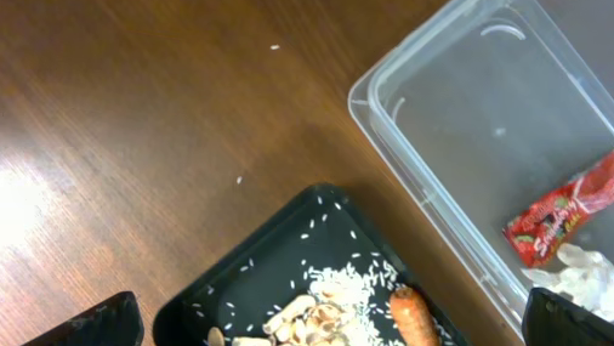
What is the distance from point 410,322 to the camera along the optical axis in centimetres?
30.7

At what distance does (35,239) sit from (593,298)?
46.2 cm

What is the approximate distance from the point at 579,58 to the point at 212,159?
332mm

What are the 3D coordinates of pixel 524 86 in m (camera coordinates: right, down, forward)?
(0.192, -0.076, 0.333)

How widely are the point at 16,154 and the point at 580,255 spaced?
484 mm

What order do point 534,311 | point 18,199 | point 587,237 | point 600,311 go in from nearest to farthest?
point 534,311 < point 600,311 < point 587,237 < point 18,199

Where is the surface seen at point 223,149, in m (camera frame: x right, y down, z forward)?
(-0.071, -0.020, 0.345)

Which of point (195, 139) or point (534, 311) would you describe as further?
point (195, 139)

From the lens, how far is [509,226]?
31.9 cm

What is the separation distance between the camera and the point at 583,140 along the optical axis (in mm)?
330

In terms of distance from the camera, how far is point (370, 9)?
34.1 centimetres

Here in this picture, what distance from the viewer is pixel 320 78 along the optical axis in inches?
13.47

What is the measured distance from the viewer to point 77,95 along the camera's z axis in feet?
1.152

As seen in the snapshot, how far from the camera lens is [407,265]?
331 millimetres

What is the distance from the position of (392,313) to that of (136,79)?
0.959 feet

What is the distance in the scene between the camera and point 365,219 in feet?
1.097

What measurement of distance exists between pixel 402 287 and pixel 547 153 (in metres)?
0.174

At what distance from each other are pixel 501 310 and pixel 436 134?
0.164 m

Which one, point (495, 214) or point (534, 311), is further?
point (495, 214)

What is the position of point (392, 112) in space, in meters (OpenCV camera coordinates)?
(0.074, -0.052, 0.336)

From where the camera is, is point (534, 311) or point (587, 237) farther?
point (587, 237)

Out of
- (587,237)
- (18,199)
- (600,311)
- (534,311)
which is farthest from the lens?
(18,199)

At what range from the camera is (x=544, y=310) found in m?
0.084
